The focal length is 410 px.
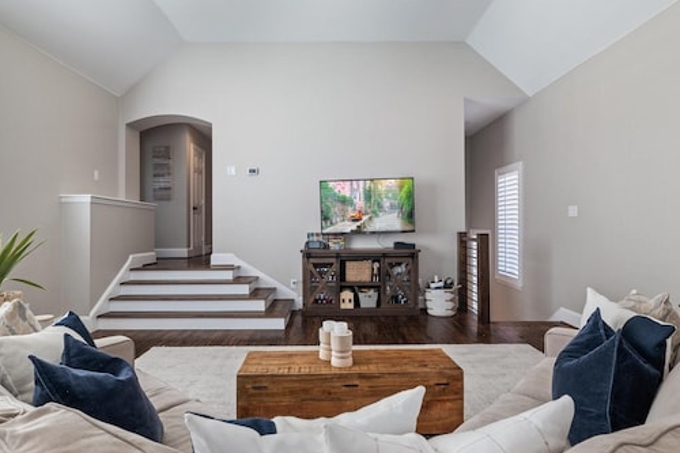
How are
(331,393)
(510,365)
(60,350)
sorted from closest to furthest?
(60,350)
(331,393)
(510,365)

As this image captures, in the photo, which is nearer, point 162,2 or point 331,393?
point 331,393

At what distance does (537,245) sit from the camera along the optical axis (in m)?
5.26

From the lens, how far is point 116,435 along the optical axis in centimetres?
70

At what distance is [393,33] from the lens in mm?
5249

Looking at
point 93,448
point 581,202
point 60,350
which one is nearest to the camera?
point 93,448

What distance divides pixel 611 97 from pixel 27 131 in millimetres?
5668

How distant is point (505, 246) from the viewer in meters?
6.19

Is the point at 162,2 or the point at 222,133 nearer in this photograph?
the point at 162,2

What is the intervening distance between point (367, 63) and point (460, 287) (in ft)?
10.7

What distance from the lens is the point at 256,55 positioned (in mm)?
5486

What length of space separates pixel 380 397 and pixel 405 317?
2962 mm

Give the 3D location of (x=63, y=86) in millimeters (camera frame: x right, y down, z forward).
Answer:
(-3120, -1579, 4482)

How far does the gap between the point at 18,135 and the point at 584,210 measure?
5.72 meters

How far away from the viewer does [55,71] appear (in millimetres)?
4349

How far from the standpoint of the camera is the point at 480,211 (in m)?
7.15

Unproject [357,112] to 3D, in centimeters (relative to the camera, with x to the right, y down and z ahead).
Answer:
(23, -157, 555)

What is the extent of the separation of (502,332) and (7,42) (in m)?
5.62

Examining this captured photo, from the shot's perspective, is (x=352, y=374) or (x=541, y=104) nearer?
(x=352, y=374)

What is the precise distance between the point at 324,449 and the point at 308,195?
4.91 meters

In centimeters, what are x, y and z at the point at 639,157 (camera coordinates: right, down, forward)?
(257, -60, 355)

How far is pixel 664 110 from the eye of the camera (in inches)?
129

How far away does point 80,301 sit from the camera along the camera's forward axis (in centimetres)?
451
